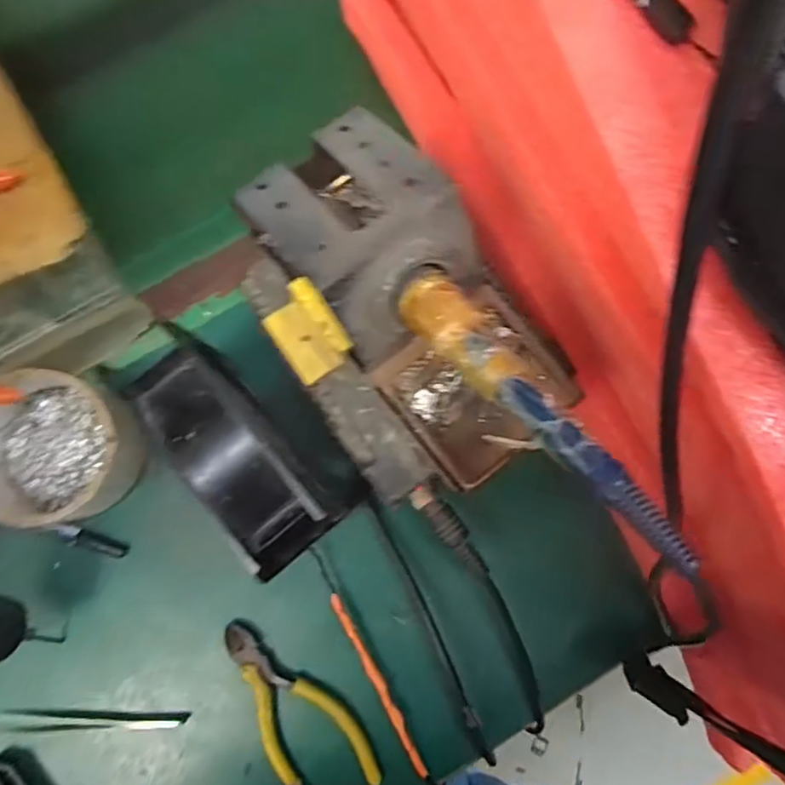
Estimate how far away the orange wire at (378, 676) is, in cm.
35.7
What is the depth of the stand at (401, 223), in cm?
26.7
